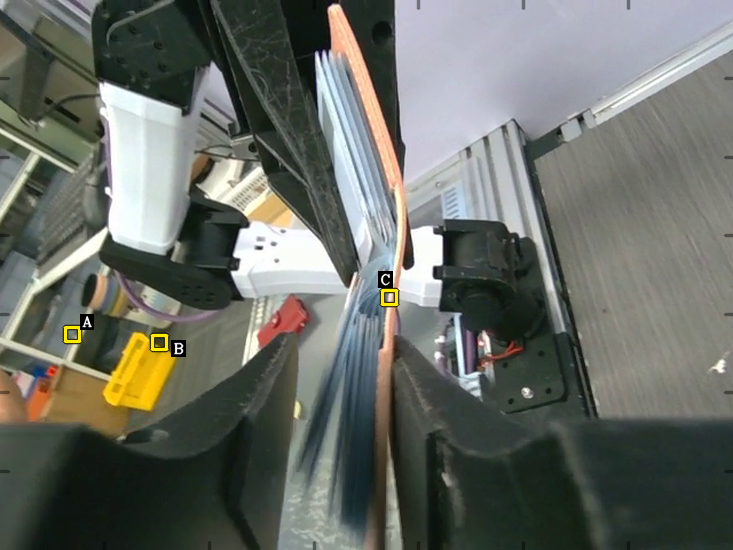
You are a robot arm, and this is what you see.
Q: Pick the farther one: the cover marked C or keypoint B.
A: That's keypoint B.
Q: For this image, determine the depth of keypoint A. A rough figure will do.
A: Estimated at 3374 mm.
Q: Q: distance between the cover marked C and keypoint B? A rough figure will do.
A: I'd say 3753 mm.
